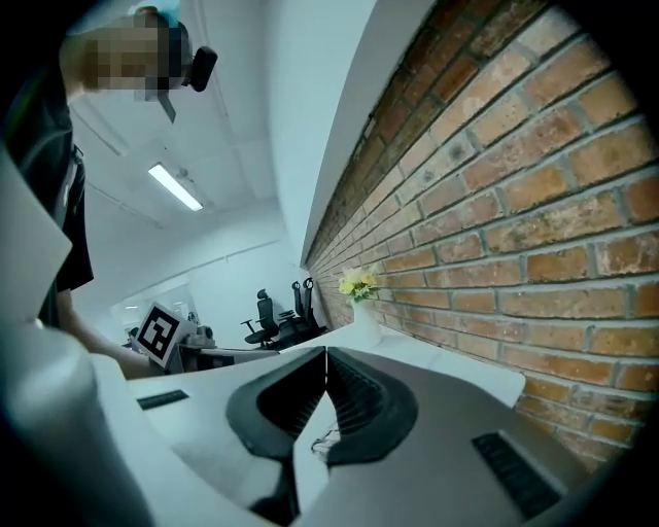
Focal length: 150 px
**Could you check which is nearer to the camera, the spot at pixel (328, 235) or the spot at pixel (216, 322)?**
The spot at pixel (328, 235).

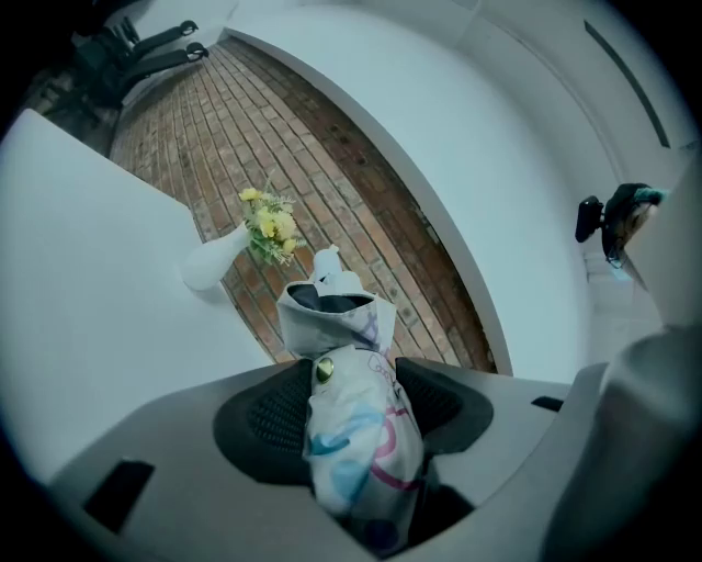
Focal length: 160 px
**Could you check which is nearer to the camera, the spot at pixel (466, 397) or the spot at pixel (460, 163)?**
The spot at pixel (466, 397).

